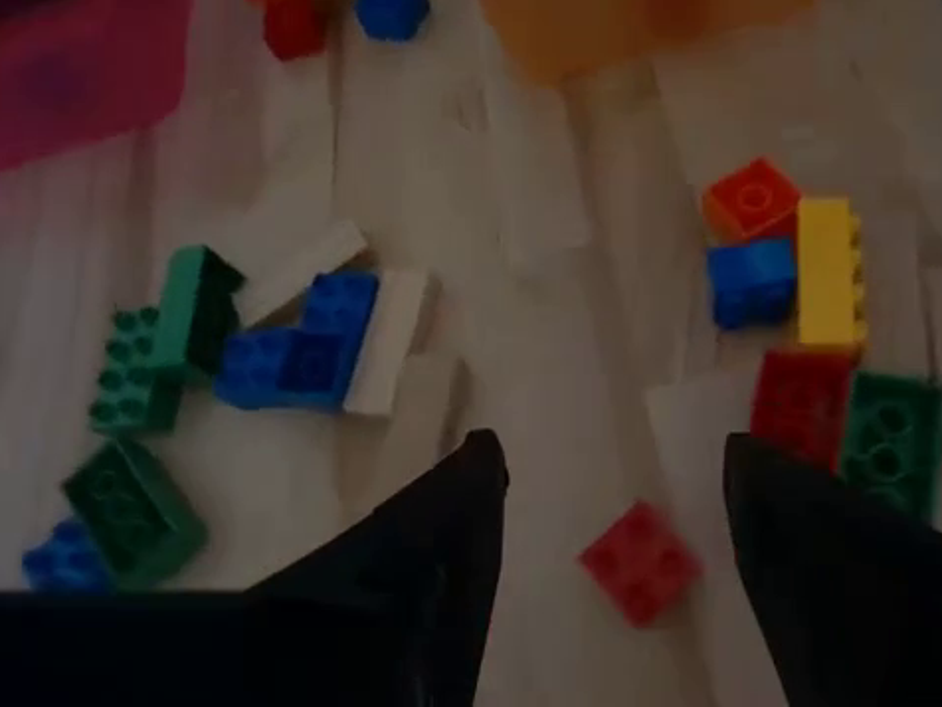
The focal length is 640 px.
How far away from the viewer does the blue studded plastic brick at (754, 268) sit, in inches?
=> Approx. 9.8 in
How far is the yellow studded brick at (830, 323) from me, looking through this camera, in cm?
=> Approx. 23.4 cm
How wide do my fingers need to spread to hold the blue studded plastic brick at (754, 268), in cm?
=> Approx. 3.0 cm
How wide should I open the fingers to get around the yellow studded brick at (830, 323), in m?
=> Approx. 0.023 m
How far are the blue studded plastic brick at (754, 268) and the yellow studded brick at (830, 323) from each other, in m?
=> Approx. 0.035 m
